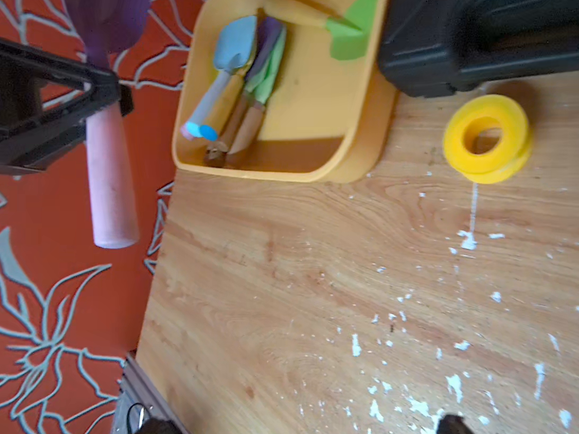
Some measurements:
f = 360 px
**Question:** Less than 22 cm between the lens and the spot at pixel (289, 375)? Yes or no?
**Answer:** no

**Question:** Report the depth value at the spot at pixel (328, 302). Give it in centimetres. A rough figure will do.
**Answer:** 38 cm

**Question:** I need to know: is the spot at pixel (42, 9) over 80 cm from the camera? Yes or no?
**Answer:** no

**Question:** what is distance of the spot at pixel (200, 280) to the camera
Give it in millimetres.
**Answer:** 576 mm

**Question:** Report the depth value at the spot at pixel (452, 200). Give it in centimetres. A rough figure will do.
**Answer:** 30 cm

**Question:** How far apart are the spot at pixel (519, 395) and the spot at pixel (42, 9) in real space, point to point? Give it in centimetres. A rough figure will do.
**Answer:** 77 cm

